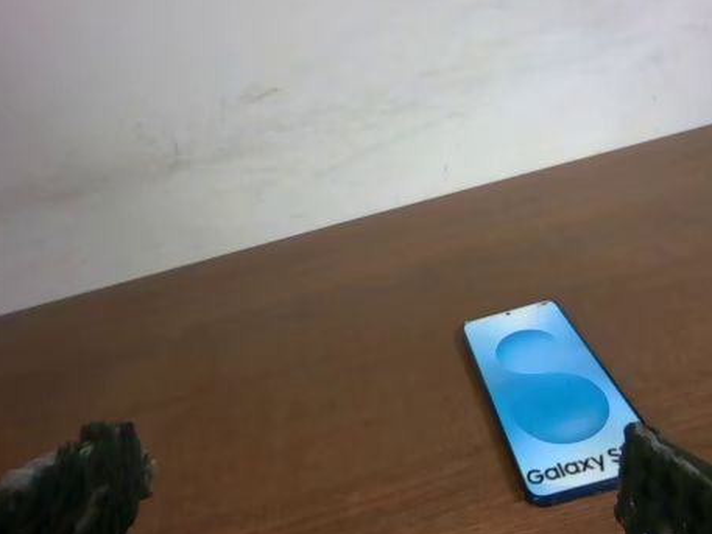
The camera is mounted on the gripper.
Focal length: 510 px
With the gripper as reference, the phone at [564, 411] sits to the right.
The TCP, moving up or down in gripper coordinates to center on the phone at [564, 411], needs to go 13.2cm down.
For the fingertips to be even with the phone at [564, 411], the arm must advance 16.3cm.
